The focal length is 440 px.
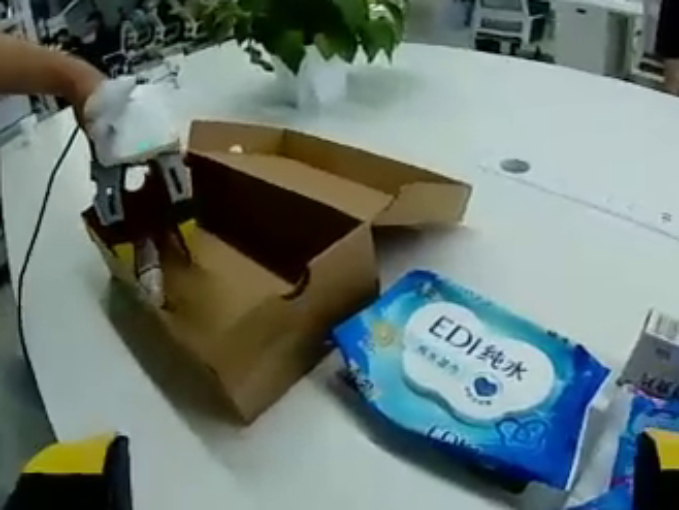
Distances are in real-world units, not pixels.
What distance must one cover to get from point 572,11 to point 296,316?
124.23 inches

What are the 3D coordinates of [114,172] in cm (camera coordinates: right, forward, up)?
(-21.7, 37.2, 7.8)

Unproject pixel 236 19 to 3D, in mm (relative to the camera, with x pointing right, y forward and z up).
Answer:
(-198, 701, 429)

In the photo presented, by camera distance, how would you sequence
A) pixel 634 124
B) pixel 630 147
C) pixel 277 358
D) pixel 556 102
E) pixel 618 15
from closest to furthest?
1. pixel 277 358
2. pixel 630 147
3. pixel 634 124
4. pixel 556 102
5. pixel 618 15

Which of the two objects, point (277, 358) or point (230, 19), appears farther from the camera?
point (230, 19)

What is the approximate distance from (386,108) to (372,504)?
67.4 centimetres

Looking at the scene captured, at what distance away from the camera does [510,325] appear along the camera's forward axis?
28.7 centimetres

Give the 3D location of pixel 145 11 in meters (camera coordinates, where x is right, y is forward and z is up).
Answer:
(-2.927, 5.193, 3.521)

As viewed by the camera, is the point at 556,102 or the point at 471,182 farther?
the point at 556,102

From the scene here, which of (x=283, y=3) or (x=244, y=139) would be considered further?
(x=283, y=3)

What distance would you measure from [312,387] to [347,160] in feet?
0.997

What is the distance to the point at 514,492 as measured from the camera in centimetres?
22.6

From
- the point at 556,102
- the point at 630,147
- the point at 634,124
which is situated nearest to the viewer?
the point at 630,147

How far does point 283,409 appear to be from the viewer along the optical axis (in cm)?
30.6

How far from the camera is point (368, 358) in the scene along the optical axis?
28.5 cm

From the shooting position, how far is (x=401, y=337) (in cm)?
29.7

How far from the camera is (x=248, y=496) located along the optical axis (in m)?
0.253

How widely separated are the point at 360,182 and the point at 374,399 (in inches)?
12.23

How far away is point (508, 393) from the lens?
0.810 feet

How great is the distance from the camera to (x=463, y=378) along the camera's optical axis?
261 mm

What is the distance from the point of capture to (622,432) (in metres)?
0.197

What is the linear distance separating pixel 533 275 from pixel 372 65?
835mm

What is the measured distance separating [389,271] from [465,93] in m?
0.534
